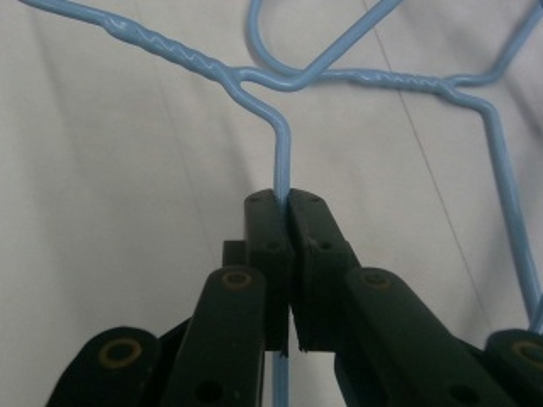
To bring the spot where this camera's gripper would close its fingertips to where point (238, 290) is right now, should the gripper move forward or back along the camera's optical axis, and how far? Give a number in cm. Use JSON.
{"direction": "back", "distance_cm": 4.7}

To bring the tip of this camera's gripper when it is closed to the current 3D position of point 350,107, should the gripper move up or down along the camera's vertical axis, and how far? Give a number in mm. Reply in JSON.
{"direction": "up", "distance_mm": 45}

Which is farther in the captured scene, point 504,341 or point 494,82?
point 494,82

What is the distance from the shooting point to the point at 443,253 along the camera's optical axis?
0.483ft

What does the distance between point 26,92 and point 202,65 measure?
8.0 centimetres

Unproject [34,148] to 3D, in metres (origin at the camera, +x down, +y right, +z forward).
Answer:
(-0.024, -0.102, 0.152)

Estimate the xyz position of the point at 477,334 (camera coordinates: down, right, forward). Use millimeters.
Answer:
(50, 78, 145)

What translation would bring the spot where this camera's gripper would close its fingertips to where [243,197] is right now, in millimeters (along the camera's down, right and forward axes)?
(-9, -13, 37)

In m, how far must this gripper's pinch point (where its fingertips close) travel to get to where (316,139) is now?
0.05

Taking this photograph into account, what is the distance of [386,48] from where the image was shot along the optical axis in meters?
0.15

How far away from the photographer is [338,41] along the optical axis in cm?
15.5

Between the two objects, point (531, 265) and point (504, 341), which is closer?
point (504, 341)

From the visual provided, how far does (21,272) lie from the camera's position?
0.15m

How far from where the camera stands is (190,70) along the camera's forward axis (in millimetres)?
153

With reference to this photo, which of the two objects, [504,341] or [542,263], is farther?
[542,263]

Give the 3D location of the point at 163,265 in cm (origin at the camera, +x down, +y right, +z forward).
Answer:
(2.5, -4.4, 14.7)

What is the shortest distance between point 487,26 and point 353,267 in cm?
13.6

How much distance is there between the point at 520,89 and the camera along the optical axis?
152 mm

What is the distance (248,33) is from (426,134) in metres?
0.08

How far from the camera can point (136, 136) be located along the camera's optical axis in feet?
0.50

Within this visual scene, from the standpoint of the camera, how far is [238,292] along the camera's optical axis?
0.07 m

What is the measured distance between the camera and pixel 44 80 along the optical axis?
15.4 centimetres

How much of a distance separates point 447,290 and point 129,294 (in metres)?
0.12

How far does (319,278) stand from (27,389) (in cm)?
14.3

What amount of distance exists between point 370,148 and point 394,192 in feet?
0.07
